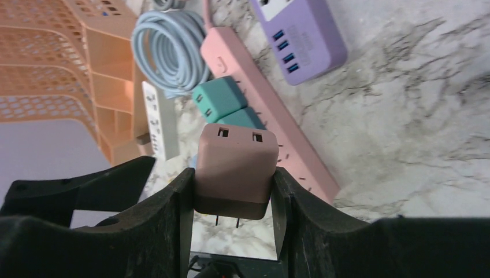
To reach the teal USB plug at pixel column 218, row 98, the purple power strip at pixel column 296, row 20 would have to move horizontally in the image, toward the left.
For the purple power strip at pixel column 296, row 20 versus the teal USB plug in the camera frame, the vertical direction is up.
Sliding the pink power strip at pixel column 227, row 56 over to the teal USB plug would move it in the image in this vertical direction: down.
